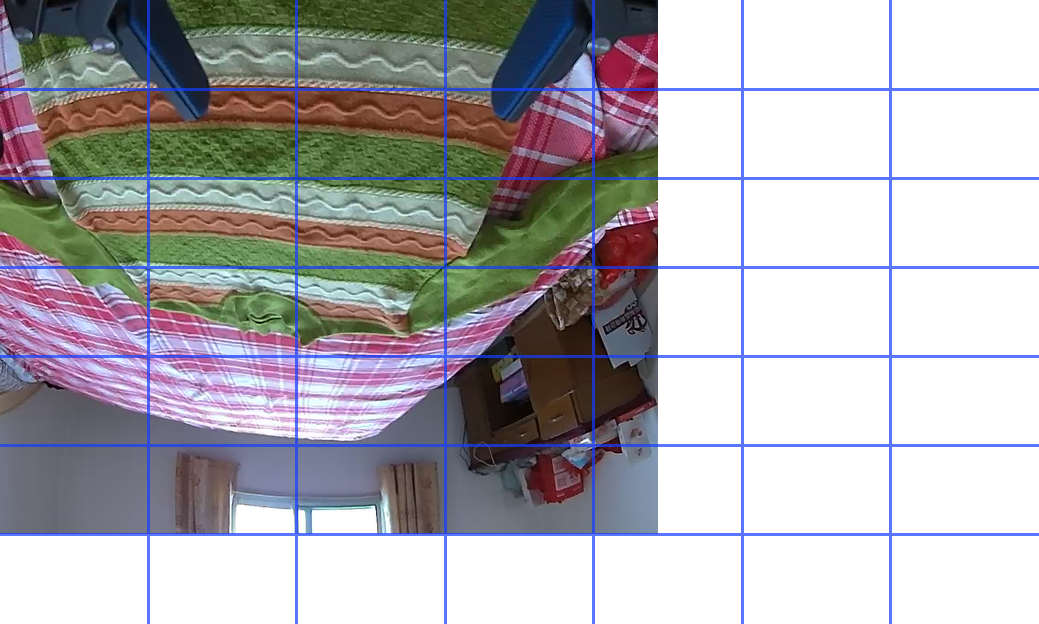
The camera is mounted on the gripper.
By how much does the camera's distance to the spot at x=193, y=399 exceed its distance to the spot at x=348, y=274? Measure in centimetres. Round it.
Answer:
The depth of the spot at x=193, y=399 exceeds that of the spot at x=348, y=274 by 50cm.
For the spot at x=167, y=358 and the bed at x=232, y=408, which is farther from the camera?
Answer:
From the camera's viewpoint, the farther of the spot at x=167, y=358 and the bed at x=232, y=408 is the bed at x=232, y=408.
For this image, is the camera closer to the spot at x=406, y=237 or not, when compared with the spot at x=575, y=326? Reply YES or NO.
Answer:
YES.
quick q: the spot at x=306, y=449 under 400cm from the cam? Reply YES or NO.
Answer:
YES.
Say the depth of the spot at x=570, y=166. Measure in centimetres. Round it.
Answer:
The distance between the camera and the spot at x=570, y=166 comes out to 23cm.
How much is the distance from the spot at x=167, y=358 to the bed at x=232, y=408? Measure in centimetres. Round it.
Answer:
Going straight from the spot at x=167, y=358 to the bed at x=232, y=408 covers 39cm.
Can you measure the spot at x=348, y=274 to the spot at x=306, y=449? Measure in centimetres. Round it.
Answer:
The real-world distance between the spot at x=348, y=274 and the spot at x=306, y=449 is approximately 204cm.
